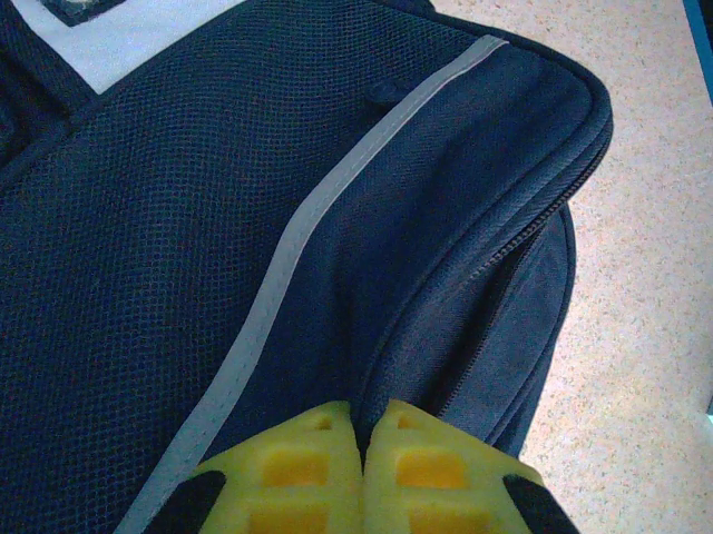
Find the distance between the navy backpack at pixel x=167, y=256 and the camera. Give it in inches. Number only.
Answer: 5.3
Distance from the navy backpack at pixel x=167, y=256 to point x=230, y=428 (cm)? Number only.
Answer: 5.6
